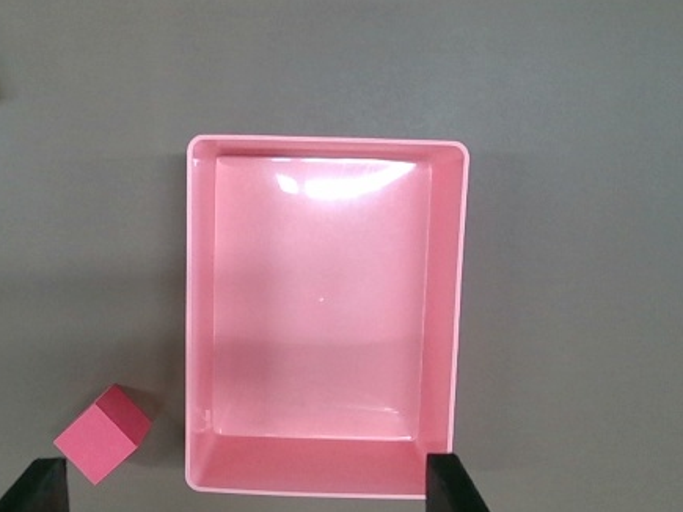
Measured across, the pink-red cube comes to 0.079 m.
A string stretched from the pink-red cube at (107,431) to the pink bin at (324,241) would measure 0.284 m.
